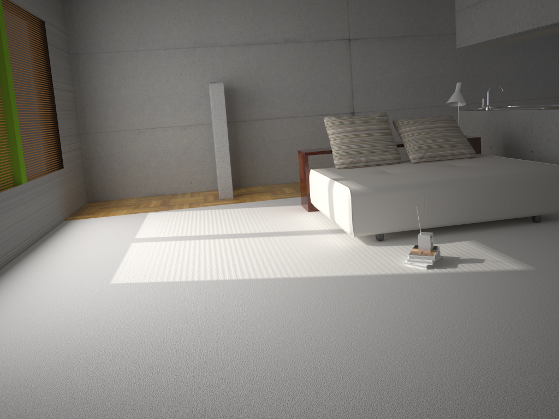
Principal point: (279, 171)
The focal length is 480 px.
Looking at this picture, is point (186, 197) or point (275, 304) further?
point (186, 197)

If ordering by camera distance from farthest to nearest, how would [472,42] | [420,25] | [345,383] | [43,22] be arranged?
[420,25]
[472,42]
[43,22]
[345,383]

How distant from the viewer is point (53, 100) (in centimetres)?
711

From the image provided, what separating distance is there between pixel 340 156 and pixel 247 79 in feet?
9.81

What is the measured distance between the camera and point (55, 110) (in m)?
6.66

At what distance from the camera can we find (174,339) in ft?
8.91

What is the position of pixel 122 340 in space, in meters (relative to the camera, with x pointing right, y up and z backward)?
(-0.90, -0.97, -2.75)

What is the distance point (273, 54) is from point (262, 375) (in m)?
6.28

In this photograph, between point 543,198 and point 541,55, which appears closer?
point 543,198

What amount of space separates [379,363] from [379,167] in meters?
3.25

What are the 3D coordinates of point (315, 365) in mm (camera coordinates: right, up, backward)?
(175, -942, -2332)

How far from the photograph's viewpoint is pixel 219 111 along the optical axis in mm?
6896

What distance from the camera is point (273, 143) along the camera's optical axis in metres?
8.03

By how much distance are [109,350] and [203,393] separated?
2.47ft

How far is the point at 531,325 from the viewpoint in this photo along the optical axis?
8.45 feet

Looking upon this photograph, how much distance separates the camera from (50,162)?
670 cm

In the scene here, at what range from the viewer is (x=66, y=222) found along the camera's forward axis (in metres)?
6.18

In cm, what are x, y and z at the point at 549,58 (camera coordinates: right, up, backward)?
(484, 202, -864)

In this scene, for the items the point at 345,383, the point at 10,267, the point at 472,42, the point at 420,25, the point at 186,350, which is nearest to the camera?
the point at 345,383

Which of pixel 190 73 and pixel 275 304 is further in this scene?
pixel 190 73

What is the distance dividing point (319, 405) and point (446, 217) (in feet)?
8.89

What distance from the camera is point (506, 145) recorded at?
640 cm

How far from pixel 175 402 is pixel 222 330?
0.69 m
